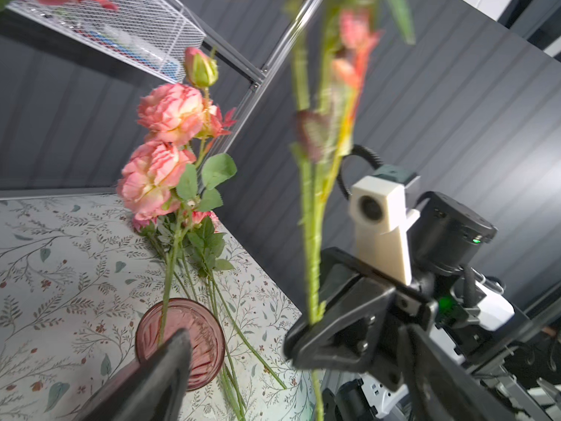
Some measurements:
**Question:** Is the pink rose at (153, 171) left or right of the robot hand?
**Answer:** The answer is left.

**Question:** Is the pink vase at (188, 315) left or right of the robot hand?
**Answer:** The answer is left.

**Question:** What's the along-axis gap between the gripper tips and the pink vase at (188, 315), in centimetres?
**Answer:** Looks like 15.6 cm.

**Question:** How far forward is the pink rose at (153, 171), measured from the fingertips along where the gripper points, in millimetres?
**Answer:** 138 mm or so.

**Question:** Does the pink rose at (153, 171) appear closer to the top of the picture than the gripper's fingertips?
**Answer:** Yes.

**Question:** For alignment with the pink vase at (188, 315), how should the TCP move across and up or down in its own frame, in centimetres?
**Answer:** Move 13.1 cm left and 17.2 cm down.

